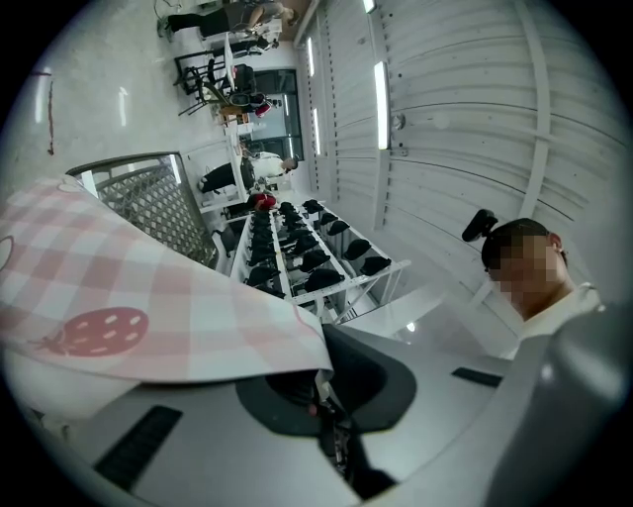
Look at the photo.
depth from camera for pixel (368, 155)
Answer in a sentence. The camera is 256cm from pixel (368, 155).
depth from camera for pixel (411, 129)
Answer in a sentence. The camera is 148cm from pixel (411, 129).
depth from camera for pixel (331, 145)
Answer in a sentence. The camera is 347cm from pixel (331, 145).
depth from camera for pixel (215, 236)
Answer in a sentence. The camera is 186cm from pixel (215, 236).
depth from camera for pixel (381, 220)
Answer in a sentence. The camera is 277cm from pixel (381, 220).
